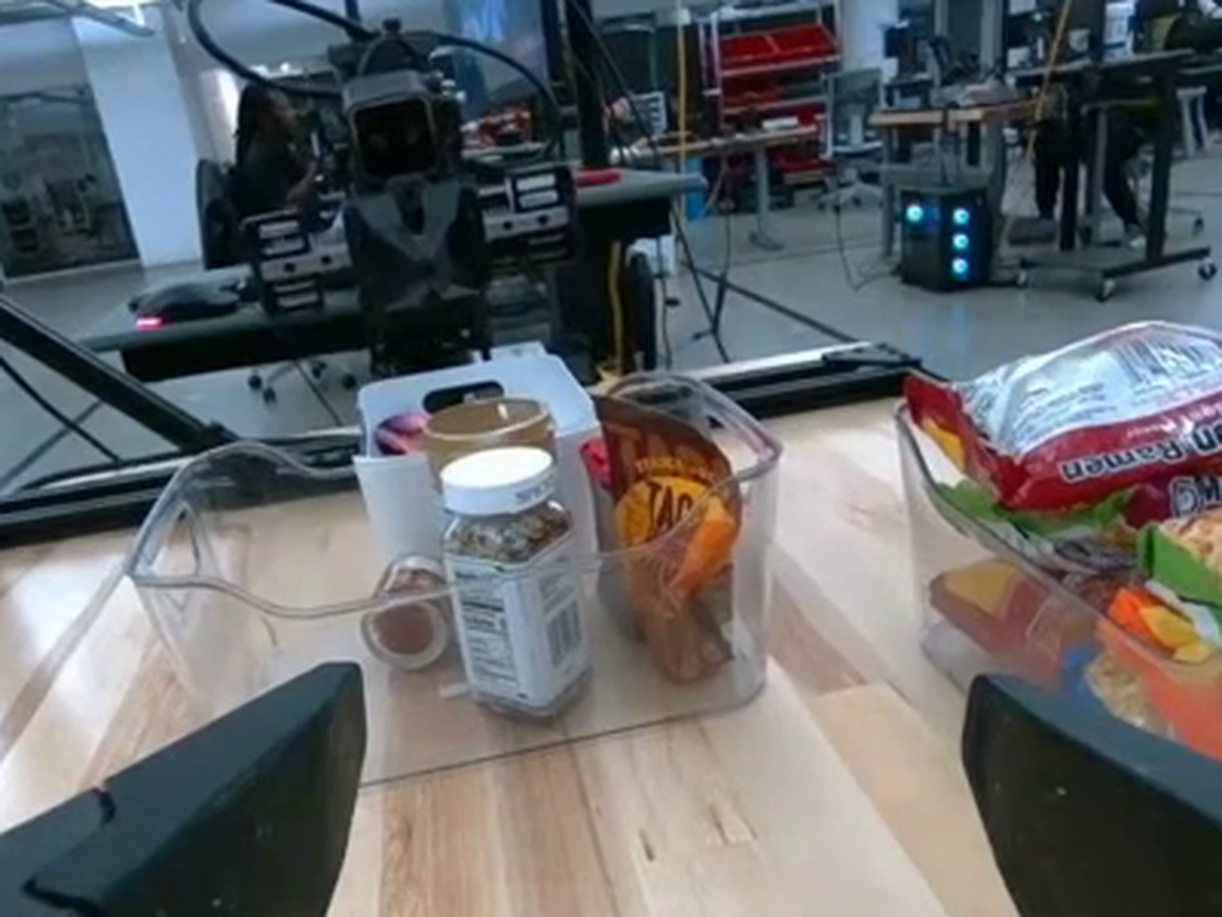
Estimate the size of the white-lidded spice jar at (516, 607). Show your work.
True size ≈ 10.9 cm
Opposite edges: (494, 451), (532, 717)
Size in pixels = √((532 - 494)² + (717 - 451)²) = 269 px
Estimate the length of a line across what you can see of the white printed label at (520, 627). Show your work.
True size ≈ 5.0 cm
Opposite edges: (458, 639), (581, 617)
Size in pixels = √((581 - 458)² + (639 - 617)²) = 125 px
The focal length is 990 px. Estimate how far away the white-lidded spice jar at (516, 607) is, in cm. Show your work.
Distance = focal length · true size / size in pixels = 990 · 10.9 / 269 = 40.1 cm
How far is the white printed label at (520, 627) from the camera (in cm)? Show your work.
Distance = focal length · true size / size in pixels = 990 · 5.0 / 125 = 39.6 cm
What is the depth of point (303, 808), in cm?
8.8
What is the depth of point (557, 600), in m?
0.39
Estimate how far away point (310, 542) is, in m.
0.65
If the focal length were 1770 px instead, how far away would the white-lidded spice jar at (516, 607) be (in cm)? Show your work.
Distance = focal length · true size / size in pixels = 1770 · 10.9 / 269 = 71.7 cm
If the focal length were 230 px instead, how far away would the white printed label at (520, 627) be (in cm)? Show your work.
Distance = focal length · true size / size in pixels = 230 · 5.0 / 125 = 9.2 cm
